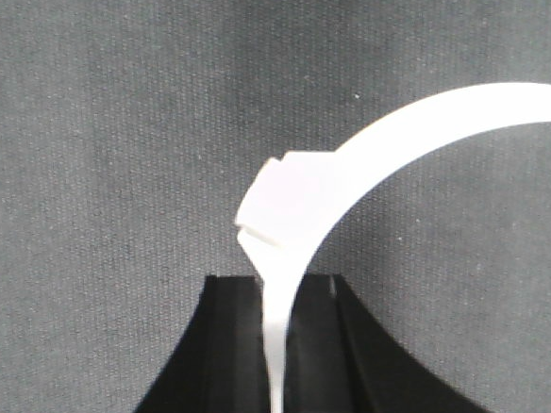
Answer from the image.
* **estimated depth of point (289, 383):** 9 centimeters
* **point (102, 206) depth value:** 22 centimeters
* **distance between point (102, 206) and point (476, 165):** 17 centimeters
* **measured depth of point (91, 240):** 22 centimeters
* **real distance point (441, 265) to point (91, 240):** 16 centimeters
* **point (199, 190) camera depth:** 21 centimeters
